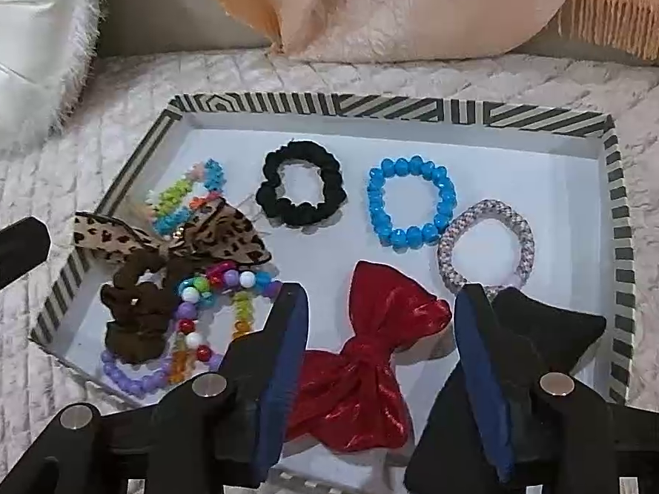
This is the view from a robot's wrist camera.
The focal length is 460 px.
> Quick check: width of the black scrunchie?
roughly 2.3 inches
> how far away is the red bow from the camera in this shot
Maybe 7.3 inches.
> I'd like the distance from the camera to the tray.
Close to 11.1 inches.
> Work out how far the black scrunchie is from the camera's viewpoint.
Close to 11.1 inches.
